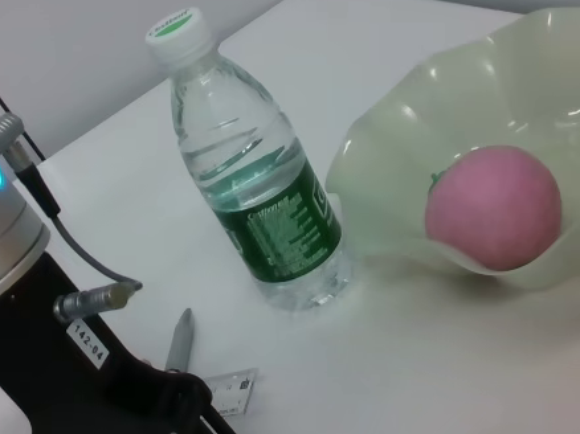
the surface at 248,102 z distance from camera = 40.1 cm
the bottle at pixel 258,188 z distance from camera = 41.1 cm
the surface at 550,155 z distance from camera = 47.5 cm
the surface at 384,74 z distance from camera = 64.6 cm
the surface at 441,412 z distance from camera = 37.0 cm
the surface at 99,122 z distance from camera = 86.3 cm
